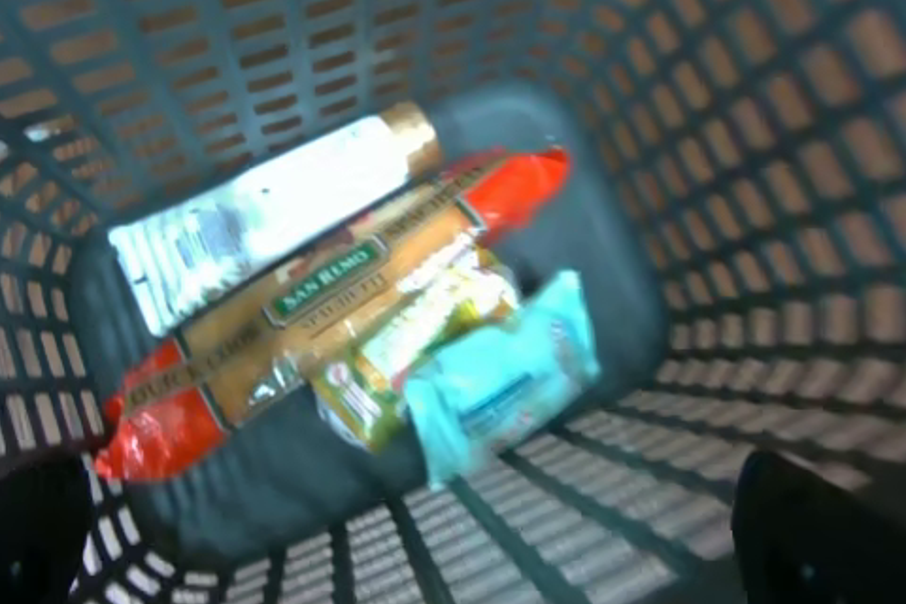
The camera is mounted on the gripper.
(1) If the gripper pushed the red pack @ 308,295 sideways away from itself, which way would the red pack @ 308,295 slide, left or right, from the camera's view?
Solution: left
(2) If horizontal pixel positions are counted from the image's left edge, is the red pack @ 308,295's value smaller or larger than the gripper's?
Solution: smaller
